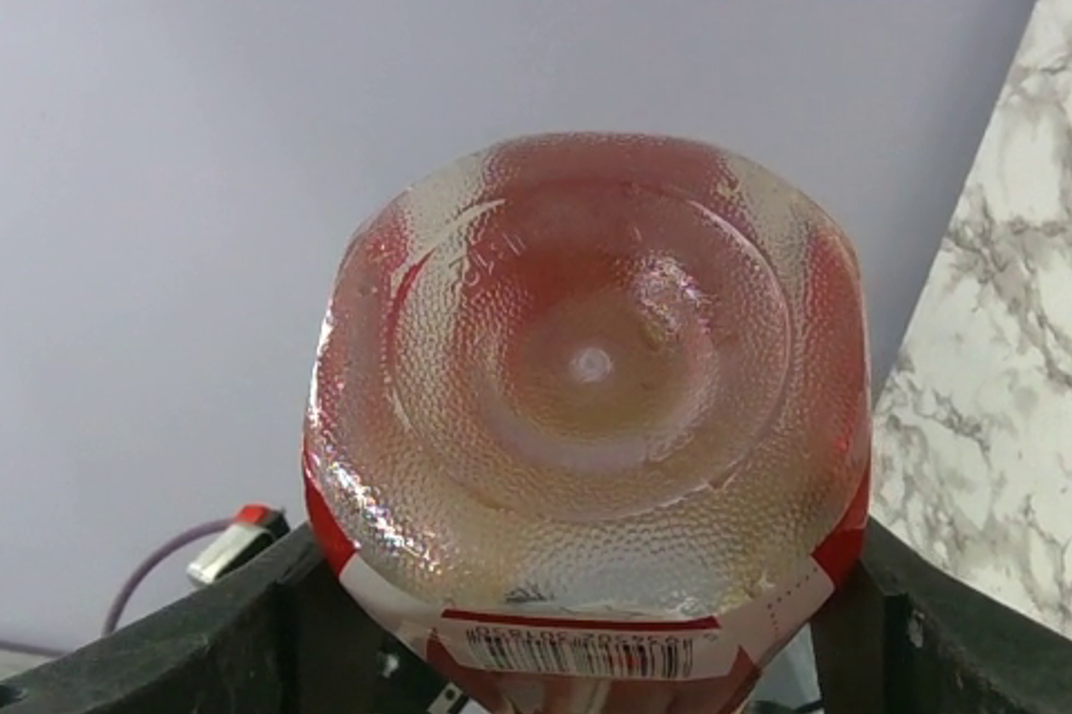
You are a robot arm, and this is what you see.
the bottle grip opening: 7.2 centimetres.
